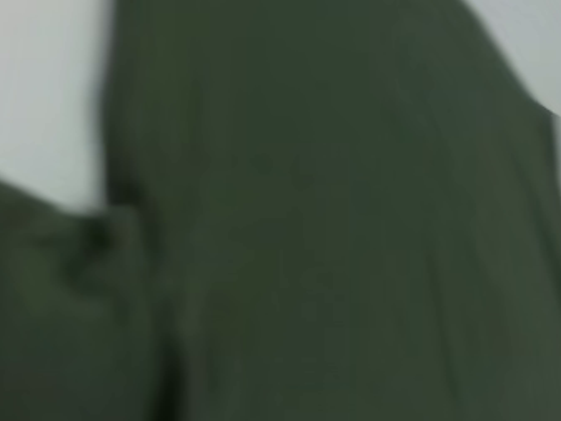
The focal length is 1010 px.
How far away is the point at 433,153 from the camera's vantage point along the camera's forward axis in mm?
642

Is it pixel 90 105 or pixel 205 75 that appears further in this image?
pixel 205 75

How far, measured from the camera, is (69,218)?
0.987 ft

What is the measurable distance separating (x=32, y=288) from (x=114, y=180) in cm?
6.1

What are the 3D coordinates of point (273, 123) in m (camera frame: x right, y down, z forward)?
(-0.003, -0.039, 0.453)

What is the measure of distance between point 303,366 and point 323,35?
21.9 centimetres

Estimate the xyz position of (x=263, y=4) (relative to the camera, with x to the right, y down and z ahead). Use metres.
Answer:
(-0.008, -0.100, 0.497)

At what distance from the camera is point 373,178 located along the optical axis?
1.757 ft

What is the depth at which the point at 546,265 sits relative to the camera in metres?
0.762

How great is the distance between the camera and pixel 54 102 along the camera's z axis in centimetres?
32.1

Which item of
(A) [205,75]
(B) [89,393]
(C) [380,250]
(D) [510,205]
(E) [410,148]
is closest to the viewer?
(B) [89,393]

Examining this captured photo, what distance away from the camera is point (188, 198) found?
362mm

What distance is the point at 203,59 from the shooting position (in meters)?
0.417

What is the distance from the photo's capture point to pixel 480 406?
54.4cm

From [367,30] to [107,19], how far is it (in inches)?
10.46

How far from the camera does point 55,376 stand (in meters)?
0.271

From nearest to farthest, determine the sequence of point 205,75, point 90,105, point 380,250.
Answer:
1. point 90,105
2. point 205,75
3. point 380,250

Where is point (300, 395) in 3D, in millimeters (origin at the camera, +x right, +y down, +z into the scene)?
(7, 70, 382)

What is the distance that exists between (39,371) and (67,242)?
0.145 ft

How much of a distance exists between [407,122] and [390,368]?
0.202 metres

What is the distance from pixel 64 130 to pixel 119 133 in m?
0.025

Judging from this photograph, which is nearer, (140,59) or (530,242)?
(140,59)

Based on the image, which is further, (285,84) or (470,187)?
(470,187)
